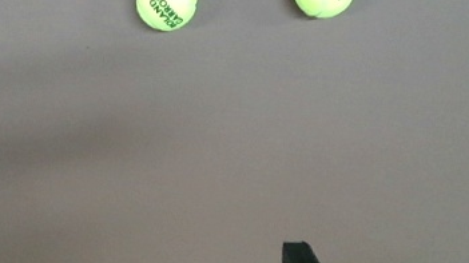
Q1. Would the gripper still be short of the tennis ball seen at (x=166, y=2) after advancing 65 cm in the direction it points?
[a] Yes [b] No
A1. b

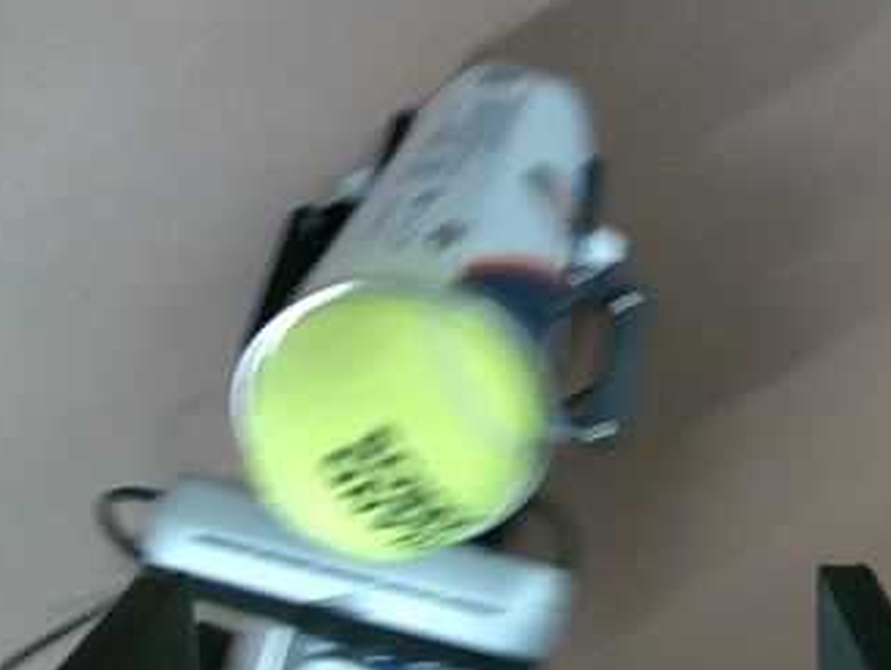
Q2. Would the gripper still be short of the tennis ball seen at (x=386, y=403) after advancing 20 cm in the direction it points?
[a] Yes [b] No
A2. b

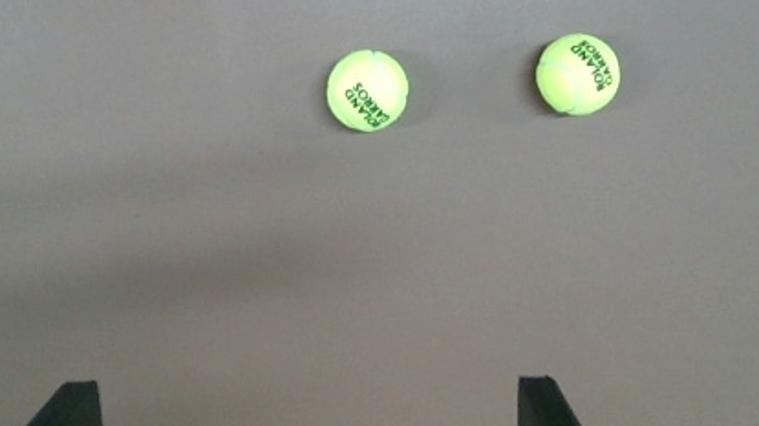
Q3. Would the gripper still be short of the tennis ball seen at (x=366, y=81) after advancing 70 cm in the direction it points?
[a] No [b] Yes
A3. a

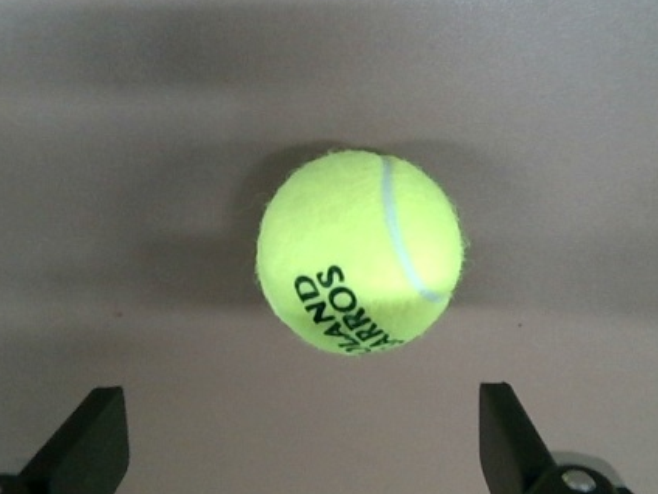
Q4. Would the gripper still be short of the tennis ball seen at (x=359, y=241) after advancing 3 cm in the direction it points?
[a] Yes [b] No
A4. b

